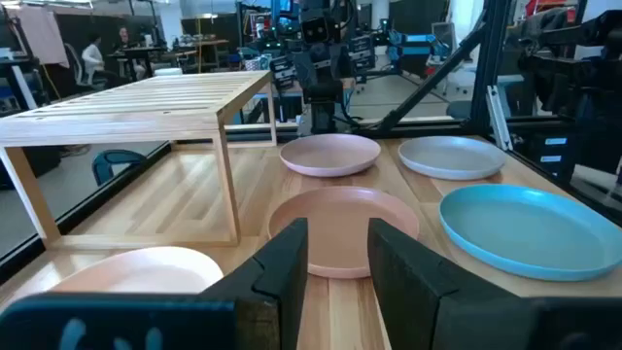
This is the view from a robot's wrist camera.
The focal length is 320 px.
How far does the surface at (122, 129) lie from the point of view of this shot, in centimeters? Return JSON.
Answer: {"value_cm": 33.1}
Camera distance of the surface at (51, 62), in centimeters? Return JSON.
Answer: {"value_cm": 396.6}
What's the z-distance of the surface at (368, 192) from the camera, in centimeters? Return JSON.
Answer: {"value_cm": 46.9}
